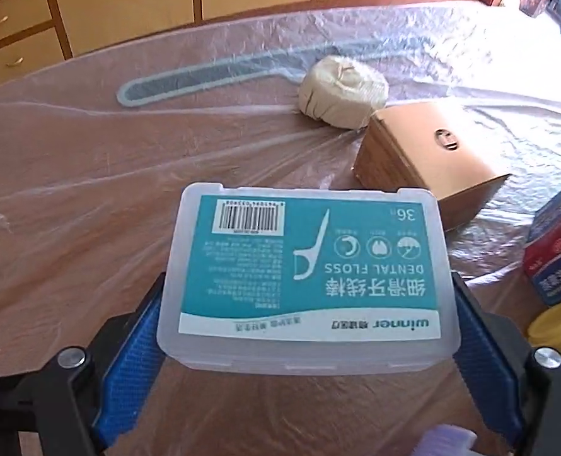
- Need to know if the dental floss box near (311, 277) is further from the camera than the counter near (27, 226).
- No.
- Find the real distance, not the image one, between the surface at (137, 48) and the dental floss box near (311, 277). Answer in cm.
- 25 centimeters.
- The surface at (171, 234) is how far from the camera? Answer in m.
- 0.19 meters.
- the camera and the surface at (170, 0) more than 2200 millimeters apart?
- No.
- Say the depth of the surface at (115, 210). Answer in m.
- 0.19 meters.
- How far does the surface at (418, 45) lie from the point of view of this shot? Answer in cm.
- 30 centimeters.
